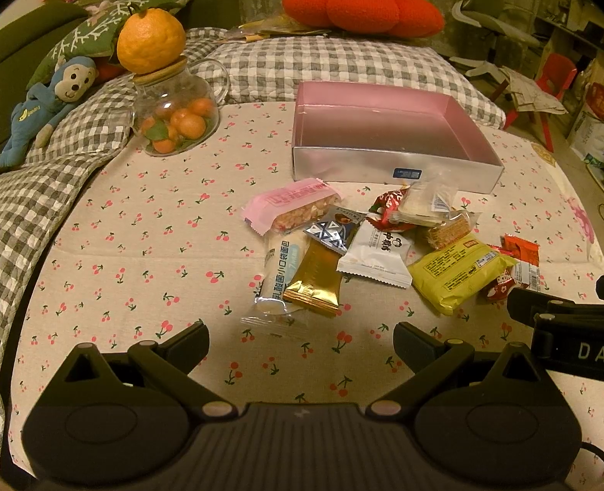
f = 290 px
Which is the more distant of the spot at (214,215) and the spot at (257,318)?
spot at (214,215)
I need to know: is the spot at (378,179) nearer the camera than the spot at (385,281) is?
No
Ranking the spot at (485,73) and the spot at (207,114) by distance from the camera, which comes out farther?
spot at (485,73)
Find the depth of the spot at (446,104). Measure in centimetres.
39.8
